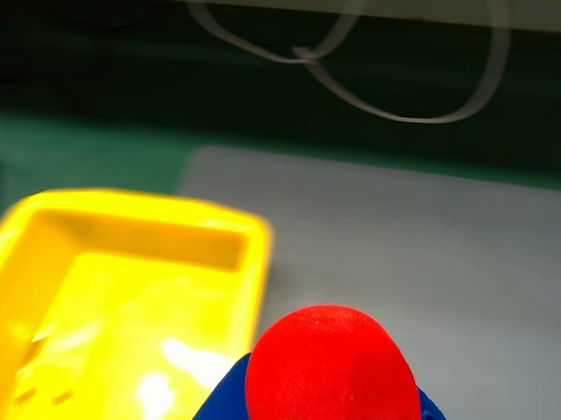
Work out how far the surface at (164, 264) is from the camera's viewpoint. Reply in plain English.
Roughly 0.18 metres from the viewpoint.
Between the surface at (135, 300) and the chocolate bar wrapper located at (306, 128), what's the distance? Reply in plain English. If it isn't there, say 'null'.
null
